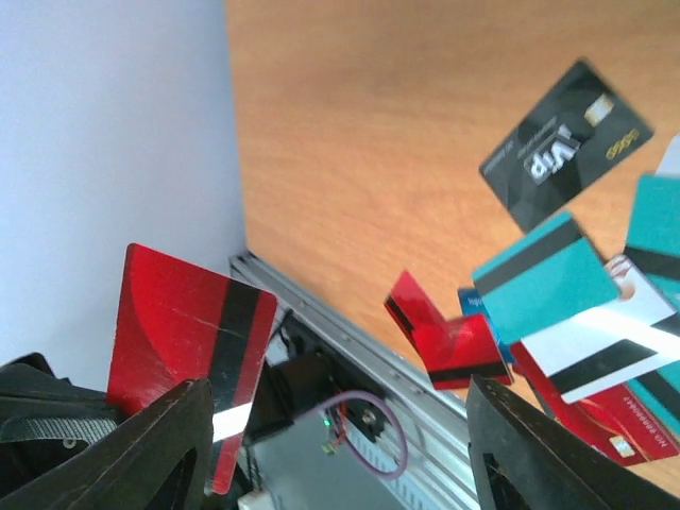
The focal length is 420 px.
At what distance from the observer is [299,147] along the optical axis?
46.1cm

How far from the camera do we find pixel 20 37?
488mm

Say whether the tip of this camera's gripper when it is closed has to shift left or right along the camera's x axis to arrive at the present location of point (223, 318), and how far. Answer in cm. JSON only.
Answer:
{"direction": "left", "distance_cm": 3.7}

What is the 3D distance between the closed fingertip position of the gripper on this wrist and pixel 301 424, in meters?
0.588

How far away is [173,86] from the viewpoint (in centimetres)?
59.4

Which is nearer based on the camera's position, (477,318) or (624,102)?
(624,102)

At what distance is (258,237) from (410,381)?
32.5cm

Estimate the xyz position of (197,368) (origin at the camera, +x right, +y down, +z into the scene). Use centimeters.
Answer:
(-4.7, 3.9, 14.0)

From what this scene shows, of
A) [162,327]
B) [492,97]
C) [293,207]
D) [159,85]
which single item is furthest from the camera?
[159,85]

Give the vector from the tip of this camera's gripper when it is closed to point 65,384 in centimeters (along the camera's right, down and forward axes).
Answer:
(-11.3, 2.1, 7.6)

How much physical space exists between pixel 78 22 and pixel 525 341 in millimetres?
612

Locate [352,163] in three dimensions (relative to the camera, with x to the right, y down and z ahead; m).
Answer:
(0.014, -0.082, 0.386)

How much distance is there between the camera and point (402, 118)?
1.051 ft

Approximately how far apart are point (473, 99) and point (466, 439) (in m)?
0.261

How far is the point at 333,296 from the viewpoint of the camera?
0.471m

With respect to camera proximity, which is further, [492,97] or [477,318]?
[477,318]

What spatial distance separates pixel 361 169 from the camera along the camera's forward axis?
37.5 cm

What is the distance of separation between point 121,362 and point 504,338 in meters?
0.235

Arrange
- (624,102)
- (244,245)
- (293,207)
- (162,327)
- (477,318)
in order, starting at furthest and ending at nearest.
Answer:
(244,245) > (293,207) > (477,318) > (624,102) > (162,327)

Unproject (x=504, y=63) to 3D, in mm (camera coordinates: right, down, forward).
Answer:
(97, -110, 241)

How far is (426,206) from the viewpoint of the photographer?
1.046 ft

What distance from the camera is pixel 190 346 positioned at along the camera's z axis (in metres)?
0.139

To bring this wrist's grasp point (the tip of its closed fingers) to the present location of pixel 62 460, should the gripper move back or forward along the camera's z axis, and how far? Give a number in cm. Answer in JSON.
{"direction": "forward", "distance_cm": 8.1}

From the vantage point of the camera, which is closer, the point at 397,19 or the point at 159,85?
the point at 397,19

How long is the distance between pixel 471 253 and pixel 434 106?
0.348ft

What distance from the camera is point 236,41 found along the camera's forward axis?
535 mm

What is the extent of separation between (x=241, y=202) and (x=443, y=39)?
49.2 cm
